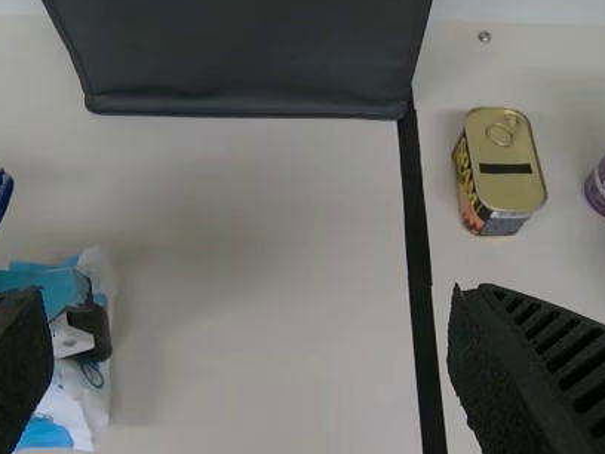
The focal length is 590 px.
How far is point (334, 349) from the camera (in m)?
0.448
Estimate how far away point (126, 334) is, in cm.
45.1
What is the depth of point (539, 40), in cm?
58.7
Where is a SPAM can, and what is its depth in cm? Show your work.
Pixel: (500, 177)
Opposite edges: (487, 107), (509, 234)
Apparent size = sqrt((509 - 487)^2 + (234 - 107)^2) = 129 px
Physical size: about 10.9 cm
Distance = focal length * physical size / apparent size = 590 * 10.9 / 129 = 49.9 cm
